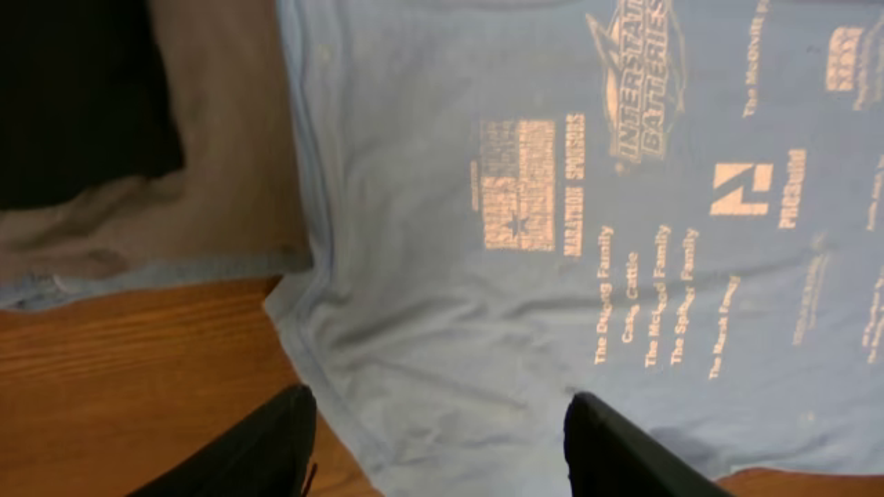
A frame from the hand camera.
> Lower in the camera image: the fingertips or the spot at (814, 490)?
The spot at (814, 490) is lower in the camera image.
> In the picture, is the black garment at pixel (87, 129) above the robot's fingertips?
Yes.
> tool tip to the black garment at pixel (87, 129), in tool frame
That's 16.2 cm to the left, 3.3 cm up and 13.4 cm forward.
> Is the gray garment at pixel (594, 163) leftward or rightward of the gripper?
The gray garment at pixel (594, 163)? right.
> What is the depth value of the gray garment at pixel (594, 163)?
Maybe 31.1 cm.
